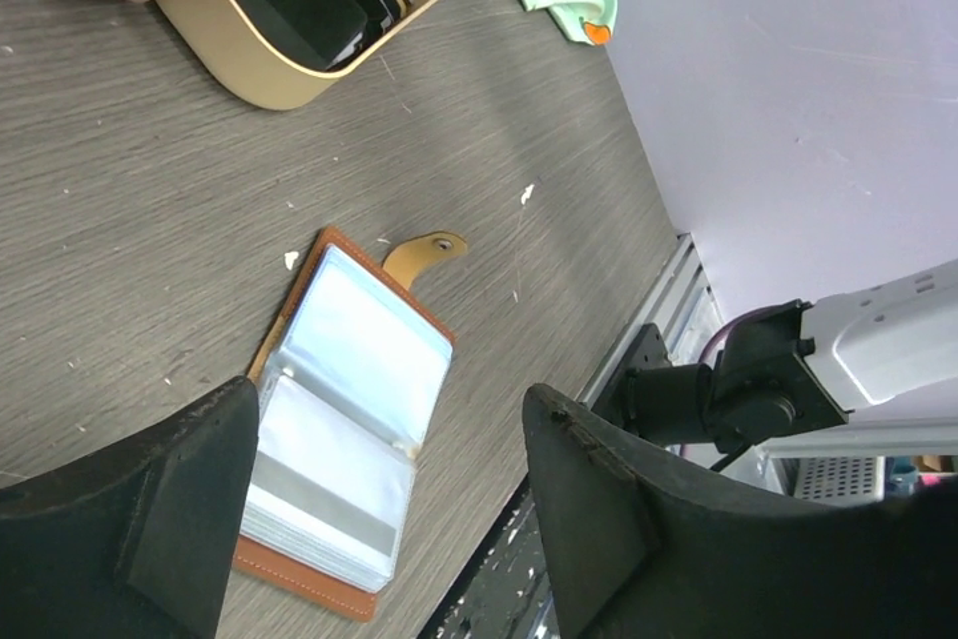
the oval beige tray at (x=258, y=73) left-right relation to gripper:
left
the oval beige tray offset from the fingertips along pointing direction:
0.15m
